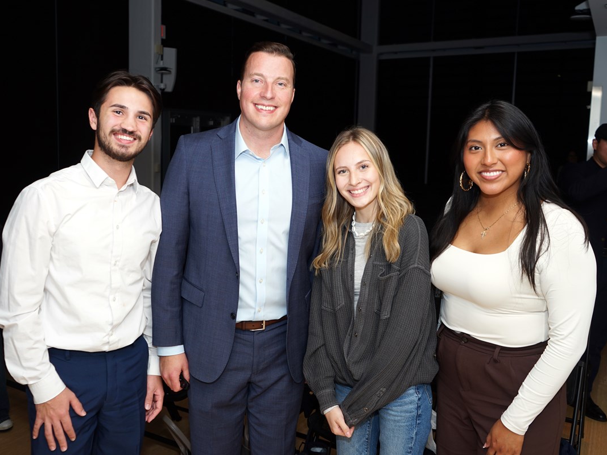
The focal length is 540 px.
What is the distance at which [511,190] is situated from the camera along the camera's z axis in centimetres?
175

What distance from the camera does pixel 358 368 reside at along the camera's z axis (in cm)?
177

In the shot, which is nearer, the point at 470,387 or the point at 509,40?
the point at 470,387

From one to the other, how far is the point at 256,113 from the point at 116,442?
4.02ft

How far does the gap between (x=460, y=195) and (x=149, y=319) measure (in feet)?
3.97

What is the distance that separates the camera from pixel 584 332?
1578mm

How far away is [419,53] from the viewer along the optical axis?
10.2m

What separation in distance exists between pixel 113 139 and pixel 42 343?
0.68 meters

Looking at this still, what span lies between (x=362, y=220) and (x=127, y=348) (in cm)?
92

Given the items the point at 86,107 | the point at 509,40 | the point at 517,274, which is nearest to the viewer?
the point at 517,274

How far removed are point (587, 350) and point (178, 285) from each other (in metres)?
2.34

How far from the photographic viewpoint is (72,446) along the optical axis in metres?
1.74

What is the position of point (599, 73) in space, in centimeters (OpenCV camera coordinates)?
(302, -157, 549)

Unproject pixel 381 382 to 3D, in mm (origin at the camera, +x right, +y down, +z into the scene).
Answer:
(246, 489, 1705)

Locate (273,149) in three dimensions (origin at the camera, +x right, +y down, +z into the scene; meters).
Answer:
(-0.11, -0.29, 1.99)

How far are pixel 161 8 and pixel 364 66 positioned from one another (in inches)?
222

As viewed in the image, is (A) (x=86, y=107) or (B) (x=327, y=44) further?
(B) (x=327, y=44)

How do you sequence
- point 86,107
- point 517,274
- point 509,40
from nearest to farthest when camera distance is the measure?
point 517,274 → point 86,107 → point 509,40

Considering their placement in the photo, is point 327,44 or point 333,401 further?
point 327,44

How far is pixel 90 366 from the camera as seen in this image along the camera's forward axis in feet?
5.72

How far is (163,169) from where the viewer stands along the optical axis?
6.26 metres

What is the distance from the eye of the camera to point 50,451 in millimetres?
1727

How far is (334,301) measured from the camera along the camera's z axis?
181 centimetres
